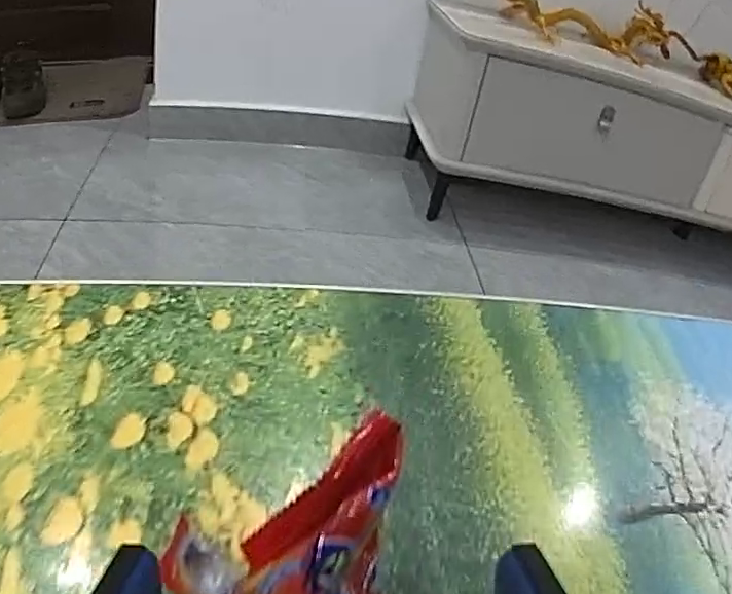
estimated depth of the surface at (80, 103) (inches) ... 61.8
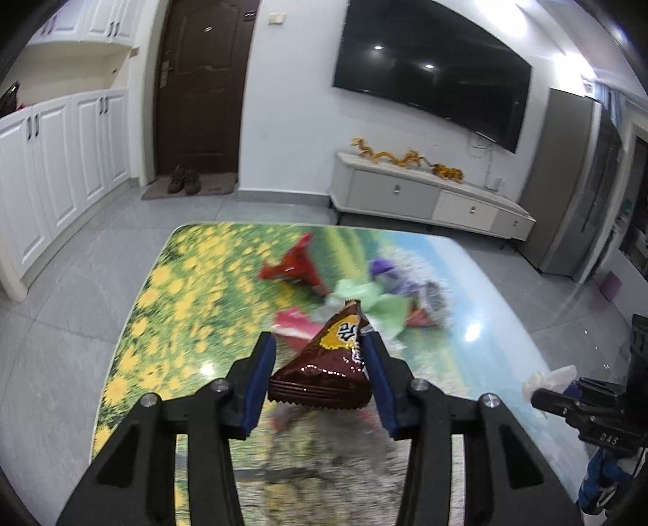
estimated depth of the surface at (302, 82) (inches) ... 45.2
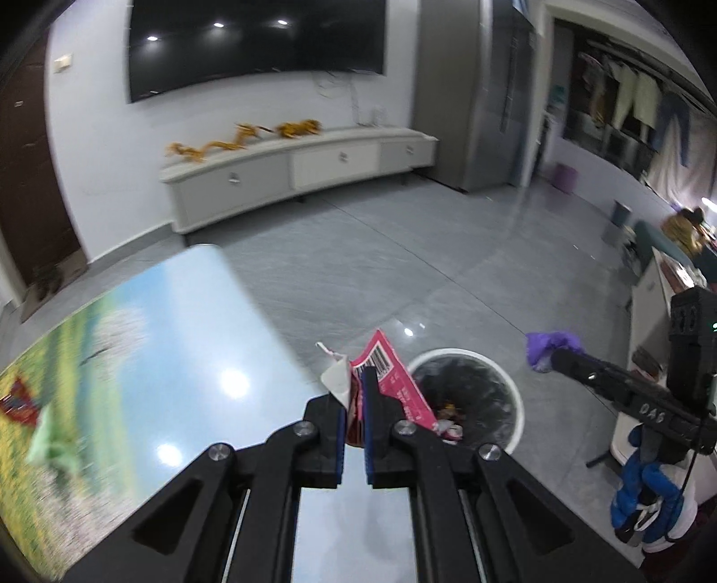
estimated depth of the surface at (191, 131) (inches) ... 40.7
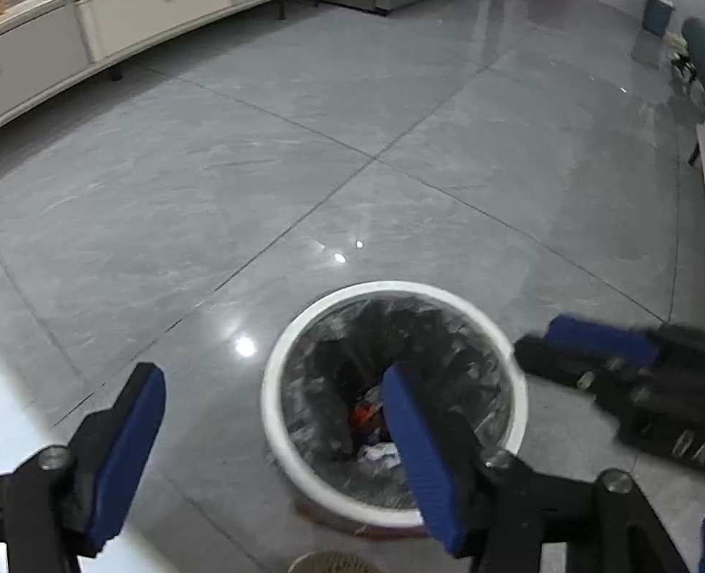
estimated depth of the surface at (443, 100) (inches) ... 49.7
